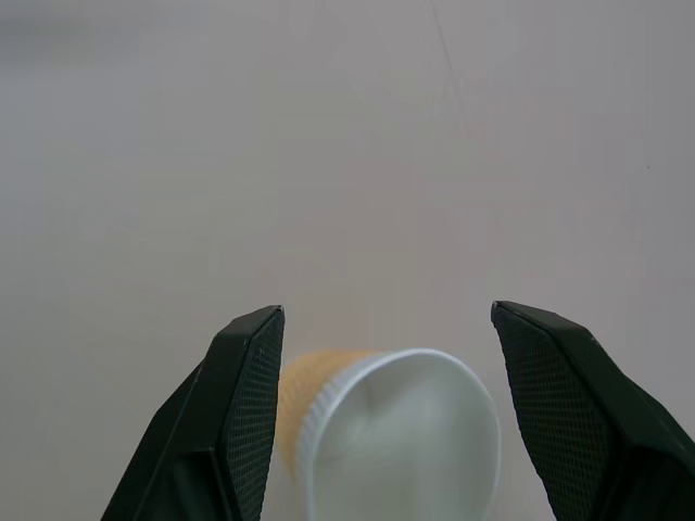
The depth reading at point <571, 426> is 6.9 cm.
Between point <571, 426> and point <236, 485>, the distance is 5.4 cm.
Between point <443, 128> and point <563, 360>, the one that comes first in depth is point <563, 360>.
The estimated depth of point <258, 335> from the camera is 8.0 cm.
